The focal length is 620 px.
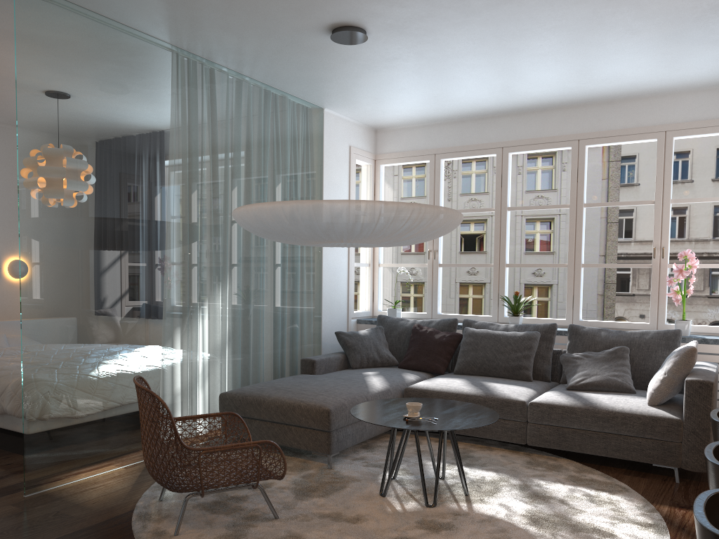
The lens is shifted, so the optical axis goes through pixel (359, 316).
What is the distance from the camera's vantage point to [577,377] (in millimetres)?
4565

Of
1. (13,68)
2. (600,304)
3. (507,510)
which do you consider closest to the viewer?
(507,510)

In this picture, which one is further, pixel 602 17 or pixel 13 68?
pixel 13 68

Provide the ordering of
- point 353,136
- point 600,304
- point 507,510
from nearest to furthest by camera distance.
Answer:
point 507,510 < point 353,136 < point 600,304

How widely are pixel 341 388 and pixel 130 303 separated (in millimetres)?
1544

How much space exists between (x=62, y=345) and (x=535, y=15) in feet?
11.0

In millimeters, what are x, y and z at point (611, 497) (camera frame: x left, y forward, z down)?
(-1433, 3524, 1028)

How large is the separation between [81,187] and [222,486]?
1.97 metres

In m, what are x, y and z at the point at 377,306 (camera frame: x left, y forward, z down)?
(-0.19, 6.60, -0.10)

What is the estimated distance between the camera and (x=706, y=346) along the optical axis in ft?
15.6

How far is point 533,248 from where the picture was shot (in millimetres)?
60495

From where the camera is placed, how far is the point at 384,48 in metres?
4.21

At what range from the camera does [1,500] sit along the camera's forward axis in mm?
3388

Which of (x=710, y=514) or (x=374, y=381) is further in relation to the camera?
(x=374, y=381)

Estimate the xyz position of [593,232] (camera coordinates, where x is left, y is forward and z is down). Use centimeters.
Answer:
(-2153, 5709, -768)

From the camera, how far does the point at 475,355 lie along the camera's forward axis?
5.15 m

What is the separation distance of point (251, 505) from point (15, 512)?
47.4 inches

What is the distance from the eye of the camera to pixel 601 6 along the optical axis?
3515 mm

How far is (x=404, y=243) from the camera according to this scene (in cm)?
384

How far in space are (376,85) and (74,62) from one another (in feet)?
7.61

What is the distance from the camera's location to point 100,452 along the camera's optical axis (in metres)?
3.84

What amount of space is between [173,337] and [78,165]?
50.4 inches

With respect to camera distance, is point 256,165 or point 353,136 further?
point 353,136
